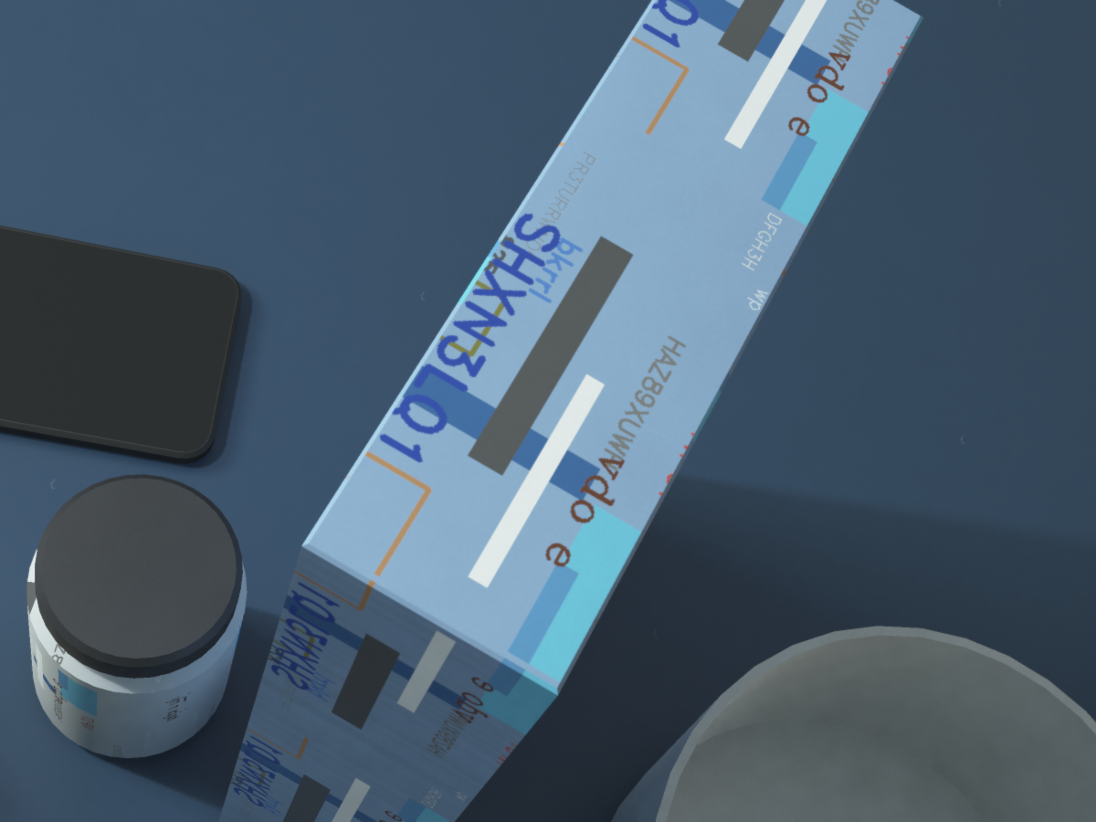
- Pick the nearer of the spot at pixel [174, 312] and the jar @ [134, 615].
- the jar @ [134, 615]
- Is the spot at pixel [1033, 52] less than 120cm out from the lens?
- yes
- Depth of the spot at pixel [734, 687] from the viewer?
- 57.5cm
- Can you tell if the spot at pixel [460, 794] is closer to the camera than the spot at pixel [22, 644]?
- yes
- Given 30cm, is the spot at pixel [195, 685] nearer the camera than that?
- no
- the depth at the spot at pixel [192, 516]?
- 55.2cm
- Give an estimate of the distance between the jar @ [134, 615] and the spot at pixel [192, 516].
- 3.4cm
